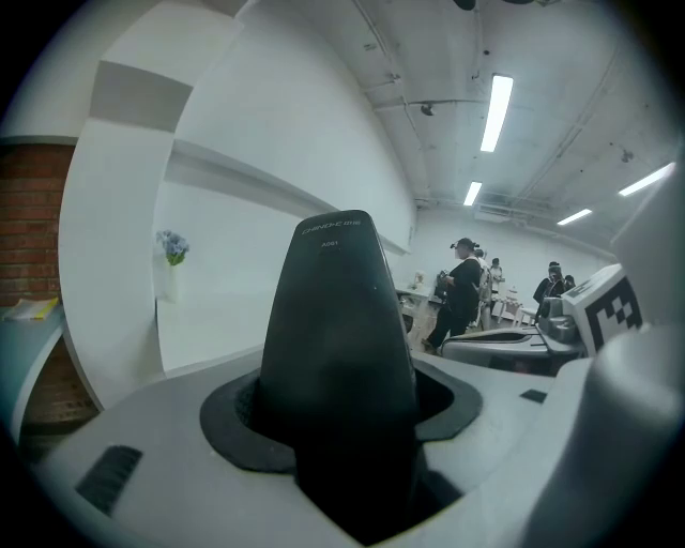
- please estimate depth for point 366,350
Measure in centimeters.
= 6.2
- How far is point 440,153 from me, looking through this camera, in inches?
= 86.5
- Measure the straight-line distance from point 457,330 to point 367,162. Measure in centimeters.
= 222.9
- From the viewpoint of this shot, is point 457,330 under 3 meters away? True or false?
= True
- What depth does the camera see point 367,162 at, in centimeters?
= 160.6
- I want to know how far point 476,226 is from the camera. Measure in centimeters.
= 343.4
